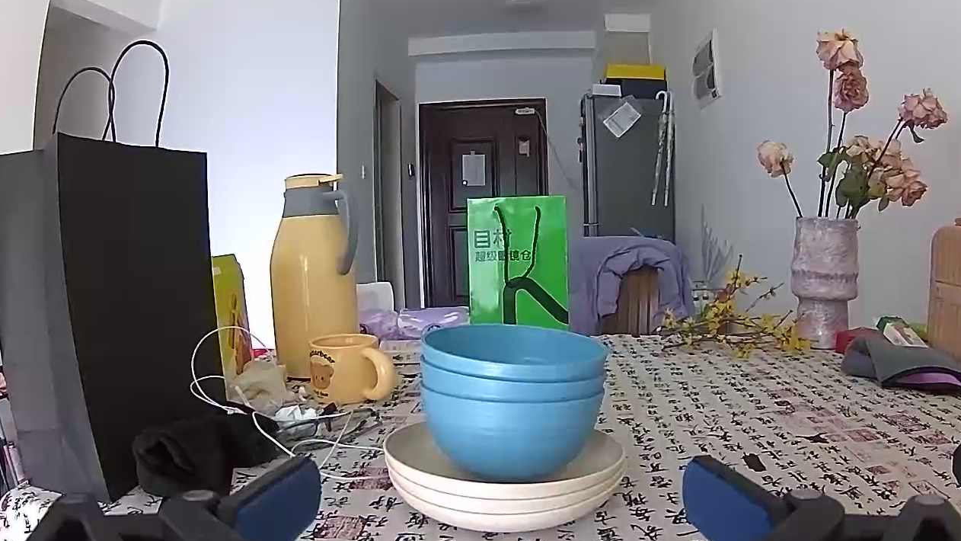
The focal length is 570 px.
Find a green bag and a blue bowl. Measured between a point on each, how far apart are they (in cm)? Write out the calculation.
Green bag: pixel (520, 234), depth ≈ 93.9 cm
Blue bowl: pixel (499, 440), depth ≈ 38.6 cm
Difference in the image plane ≈ 22.8 cm
Depth difference = 93.9 − 38.6 = 55.3 cm
Distance = √(difference in the image plane² + depth difference²) = √(22.8² + 55.3²) = 59.8 cm
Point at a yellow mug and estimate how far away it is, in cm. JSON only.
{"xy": [351, 372], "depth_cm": 68.8}
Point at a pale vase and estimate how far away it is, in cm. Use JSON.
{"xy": [825, 244], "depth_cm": 87.3}
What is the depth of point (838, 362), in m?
0.803
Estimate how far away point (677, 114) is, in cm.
313.3
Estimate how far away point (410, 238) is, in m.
4.861
